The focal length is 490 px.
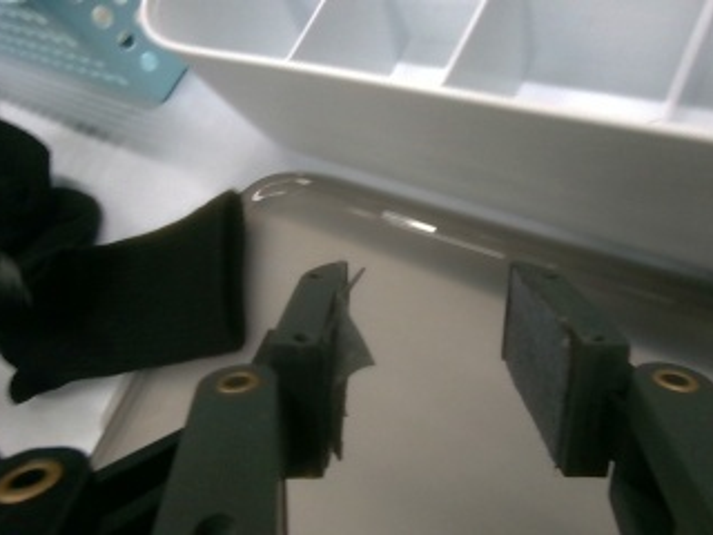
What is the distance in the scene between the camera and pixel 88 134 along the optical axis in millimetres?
331

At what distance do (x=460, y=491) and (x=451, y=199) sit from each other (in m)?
0.104

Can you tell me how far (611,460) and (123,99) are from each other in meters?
0.348

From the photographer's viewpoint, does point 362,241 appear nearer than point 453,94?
No

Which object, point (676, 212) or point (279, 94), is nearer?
point (676, 212)

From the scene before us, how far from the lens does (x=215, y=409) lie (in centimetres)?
6.5

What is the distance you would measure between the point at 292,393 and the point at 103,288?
0.716 ft

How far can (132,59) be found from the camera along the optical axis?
26.4cm

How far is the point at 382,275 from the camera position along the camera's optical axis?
19.0 centimetres

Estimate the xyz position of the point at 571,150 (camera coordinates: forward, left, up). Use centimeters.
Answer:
(11.2, -5.1, 2.8)

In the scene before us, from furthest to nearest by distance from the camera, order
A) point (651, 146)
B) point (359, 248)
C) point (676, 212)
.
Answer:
point (359, 248) → point (676, 212) → point (651, 146)

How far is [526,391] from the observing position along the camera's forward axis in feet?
0.291

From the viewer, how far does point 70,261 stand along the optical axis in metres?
0.266

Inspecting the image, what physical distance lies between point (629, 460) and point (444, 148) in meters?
0.102

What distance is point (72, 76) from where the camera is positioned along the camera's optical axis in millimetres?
357

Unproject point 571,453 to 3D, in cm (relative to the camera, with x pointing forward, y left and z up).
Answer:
(7.4, -3.4, -2.9)

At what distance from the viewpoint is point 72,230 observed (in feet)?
0.930

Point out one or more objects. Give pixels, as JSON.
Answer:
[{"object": "clear tray", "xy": [437, 253]}]
